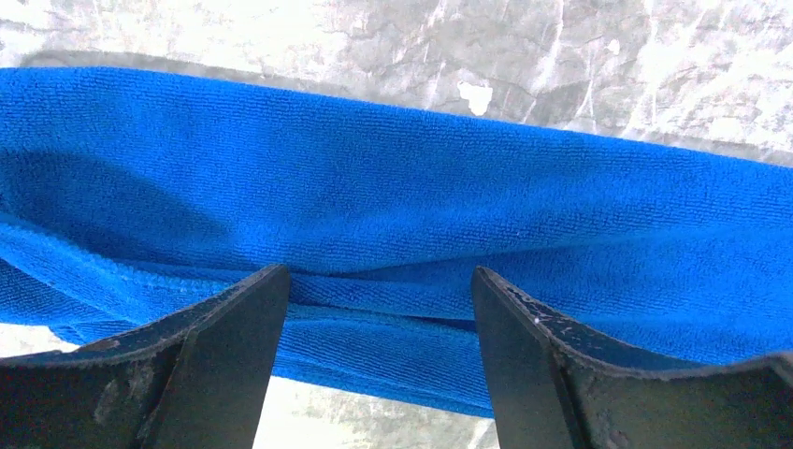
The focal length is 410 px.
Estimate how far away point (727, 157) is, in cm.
14.6
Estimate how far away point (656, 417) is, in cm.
5.0
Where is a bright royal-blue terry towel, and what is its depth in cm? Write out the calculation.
Pixel: (182, 180)
Endpoints: (369, 393), (410, 110)
Span in the image = √((410 - 369)² + (393 - 110)²) = 286 px
True span ≈ 11.9 cm
Distance = focal length · true span / span in the image = 410 · 11.9 / 286 = 17.1 cm
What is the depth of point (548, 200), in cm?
14.8
